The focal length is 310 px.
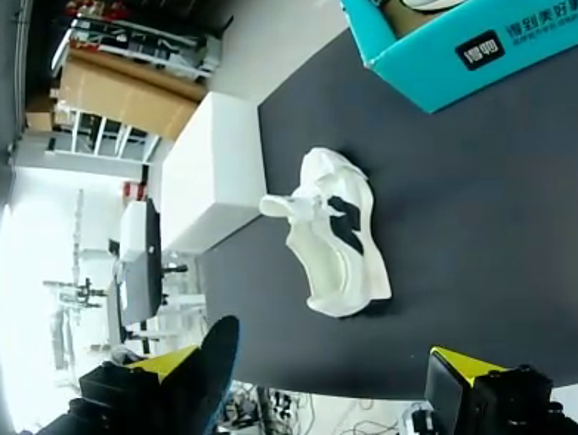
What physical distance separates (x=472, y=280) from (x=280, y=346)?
0.43m

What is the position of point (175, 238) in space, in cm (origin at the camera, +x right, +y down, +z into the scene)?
(-30.5, 5.3, 79.8)

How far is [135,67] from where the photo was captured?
2820 millimetres

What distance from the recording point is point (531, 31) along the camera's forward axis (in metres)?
0.23

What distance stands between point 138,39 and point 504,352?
12.542 feet

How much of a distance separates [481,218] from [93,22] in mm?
3780

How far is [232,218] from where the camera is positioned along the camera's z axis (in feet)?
2.39

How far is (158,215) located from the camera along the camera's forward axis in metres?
1.79

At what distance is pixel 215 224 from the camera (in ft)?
2.43

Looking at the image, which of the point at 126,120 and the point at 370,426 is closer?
the point at 370,426

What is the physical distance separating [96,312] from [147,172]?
7.819 feet

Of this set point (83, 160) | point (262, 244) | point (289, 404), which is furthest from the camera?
point (83, 160)

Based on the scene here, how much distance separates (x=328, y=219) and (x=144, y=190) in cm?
493.2

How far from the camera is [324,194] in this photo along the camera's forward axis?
0.47m

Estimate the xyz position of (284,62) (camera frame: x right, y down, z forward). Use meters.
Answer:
(-0.054, -1.164, 2.158)

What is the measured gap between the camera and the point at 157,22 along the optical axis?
114.26 inches

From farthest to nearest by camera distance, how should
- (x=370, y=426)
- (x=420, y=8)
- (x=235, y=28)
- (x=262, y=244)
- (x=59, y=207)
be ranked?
(x=59, y=207), (x=235, y=28), (x=370, y=426), (x=262, y=244), (x=420, y=8)

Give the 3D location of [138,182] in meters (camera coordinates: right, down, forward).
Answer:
(-2.468, -0.599, 4.689)

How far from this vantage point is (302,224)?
46.8cm

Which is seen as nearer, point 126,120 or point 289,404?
point 289,404

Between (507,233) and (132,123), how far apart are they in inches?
157.07

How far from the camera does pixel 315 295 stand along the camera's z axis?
441 mm

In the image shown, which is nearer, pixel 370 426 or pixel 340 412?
pixel 370 426
